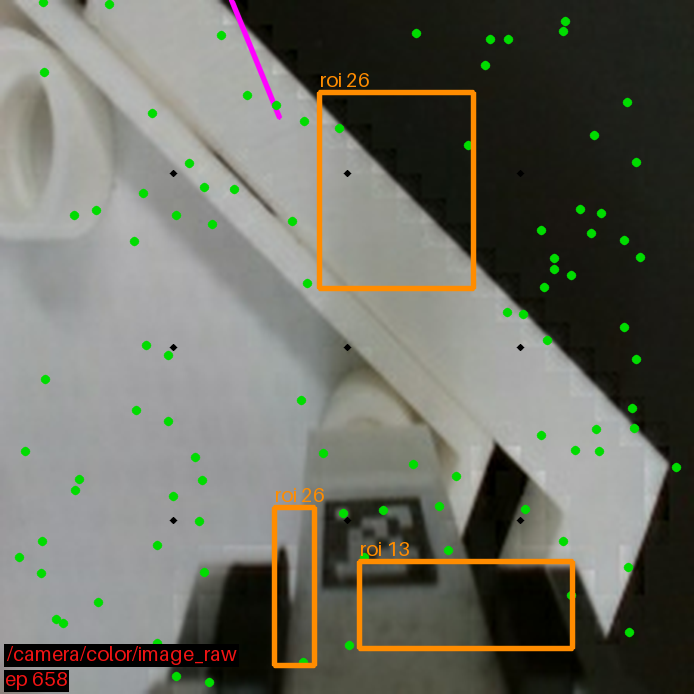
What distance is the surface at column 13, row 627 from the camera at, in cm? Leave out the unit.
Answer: 16.8
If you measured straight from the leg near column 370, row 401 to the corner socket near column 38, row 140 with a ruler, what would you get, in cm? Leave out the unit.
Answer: 10.9
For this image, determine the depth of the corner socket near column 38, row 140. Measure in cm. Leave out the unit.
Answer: 14.8
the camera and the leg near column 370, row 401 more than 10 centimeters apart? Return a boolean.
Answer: true
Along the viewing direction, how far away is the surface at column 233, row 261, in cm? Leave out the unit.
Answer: 15.4
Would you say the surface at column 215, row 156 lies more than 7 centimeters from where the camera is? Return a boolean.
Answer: true
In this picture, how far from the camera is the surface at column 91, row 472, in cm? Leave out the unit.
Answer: 16.3
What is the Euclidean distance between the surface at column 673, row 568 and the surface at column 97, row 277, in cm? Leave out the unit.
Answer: 19.0
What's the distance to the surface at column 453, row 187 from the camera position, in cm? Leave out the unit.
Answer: 15.1
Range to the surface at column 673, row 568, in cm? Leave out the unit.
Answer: 15.4
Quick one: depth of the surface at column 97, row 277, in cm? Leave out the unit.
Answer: 15.9
